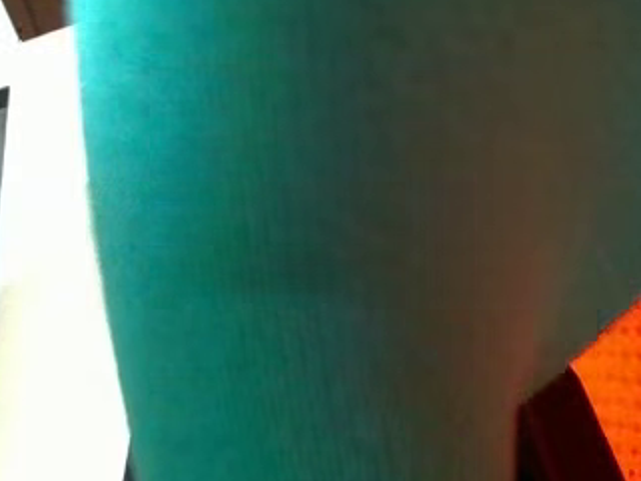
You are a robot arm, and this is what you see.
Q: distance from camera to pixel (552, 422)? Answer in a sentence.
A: Relative to the camera, pixel (552, 422) sits at a depth of 2.7 in.
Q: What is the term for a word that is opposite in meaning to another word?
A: An antonym.
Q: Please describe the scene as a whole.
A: A blurry teal surface that fades to a dark greyish brown fills most of the view, very close to the camera. A very bright white area lies to its left, with a small patch of brown in the upper corner. At the lower right, there is a bright orange item with small dark dots beside a dark red area.
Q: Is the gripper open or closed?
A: It cannot be determined from this photo.
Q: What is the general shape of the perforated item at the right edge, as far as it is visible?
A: The visible portion is roughly triangular, as the item is cut off by the edge of the photo.
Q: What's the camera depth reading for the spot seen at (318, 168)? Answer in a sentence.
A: The scene depth at the spot seen at (318, 168) is 2.1 in.
